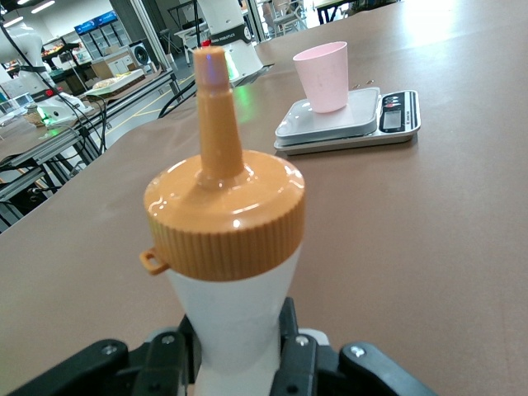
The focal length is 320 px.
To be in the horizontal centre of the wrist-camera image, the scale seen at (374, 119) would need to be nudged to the left.
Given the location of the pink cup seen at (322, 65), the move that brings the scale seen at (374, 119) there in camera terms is 6.9 centimeters left, 7.3 centimeters up and 0.5 centimeters forward.
